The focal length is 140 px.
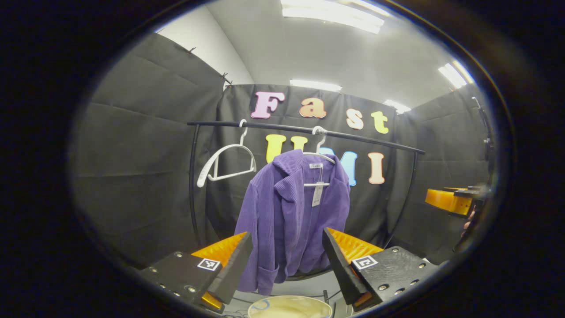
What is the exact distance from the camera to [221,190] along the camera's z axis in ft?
3.374

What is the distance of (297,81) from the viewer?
282.9 cm

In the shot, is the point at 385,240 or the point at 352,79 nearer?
the point at 385,240

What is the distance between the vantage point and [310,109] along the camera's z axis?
47.18 inches

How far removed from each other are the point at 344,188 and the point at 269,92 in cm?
124.9

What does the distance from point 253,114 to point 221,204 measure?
3.069ft

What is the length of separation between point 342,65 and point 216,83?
2390 mm

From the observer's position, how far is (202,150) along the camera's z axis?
1053 mm

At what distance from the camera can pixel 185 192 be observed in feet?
2.744

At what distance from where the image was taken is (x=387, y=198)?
969 mm

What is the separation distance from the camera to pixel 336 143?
110.1cm

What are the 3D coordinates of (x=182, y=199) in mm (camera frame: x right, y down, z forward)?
(-736, 311, 796)

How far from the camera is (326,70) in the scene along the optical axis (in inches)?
88.89

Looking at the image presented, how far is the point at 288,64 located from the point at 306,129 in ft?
9.308

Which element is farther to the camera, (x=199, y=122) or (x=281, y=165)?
(x=199, y=122)

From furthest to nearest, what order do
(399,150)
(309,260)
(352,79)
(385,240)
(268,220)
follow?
(352,79) → (399,150) → (385,240) → (309,260) → (268,220)

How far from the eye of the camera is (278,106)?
122.4cm

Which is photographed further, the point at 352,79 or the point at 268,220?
the point at 352,79

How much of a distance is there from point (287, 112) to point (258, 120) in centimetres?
27.9

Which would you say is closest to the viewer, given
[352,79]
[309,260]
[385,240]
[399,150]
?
[309,260]

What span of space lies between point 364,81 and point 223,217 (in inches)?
141.93

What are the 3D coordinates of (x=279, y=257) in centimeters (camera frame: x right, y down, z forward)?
(-1.2, 35.3, 35.9)

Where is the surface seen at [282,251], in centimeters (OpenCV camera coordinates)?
(-0.4, 31.4, 35.5)
